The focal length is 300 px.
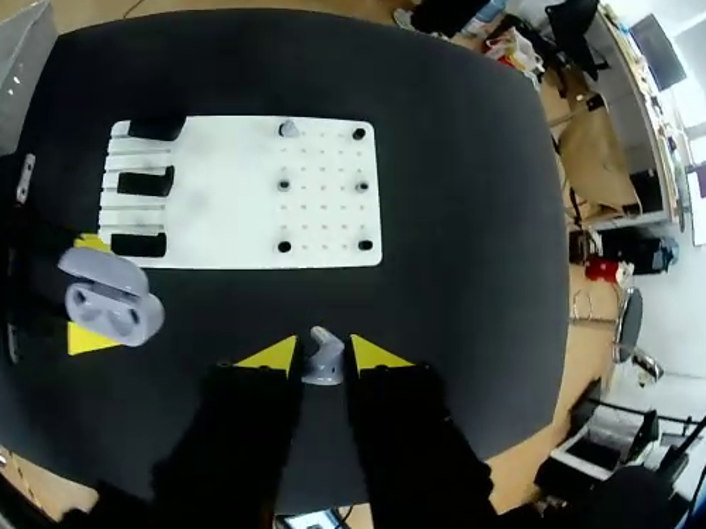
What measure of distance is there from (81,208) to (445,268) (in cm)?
42.0

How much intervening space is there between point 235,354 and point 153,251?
125mm

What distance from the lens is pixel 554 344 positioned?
409mm

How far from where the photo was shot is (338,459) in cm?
29.8

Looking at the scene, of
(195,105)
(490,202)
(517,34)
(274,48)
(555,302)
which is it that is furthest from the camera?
(517,34)

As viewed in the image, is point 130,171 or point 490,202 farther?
point 490,202

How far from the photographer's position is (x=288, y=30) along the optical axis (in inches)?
11.20

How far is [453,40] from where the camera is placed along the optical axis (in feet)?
4.157

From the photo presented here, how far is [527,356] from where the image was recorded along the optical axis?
1.263 feet

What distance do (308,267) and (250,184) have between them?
99 millimetres

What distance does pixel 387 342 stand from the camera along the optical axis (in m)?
0.315

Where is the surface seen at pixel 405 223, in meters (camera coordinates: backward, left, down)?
(-0.322, -0.058, -0.044)

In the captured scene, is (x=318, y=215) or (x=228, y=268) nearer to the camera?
(x=228, y=268)

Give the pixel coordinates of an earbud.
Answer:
(319, 356)

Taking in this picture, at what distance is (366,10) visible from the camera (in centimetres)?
114.8

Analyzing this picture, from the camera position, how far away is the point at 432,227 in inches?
13.11

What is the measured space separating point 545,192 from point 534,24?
2.401 metres

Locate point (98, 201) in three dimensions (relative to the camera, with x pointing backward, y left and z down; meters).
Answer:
(-0.223, 0.267, -0.059)
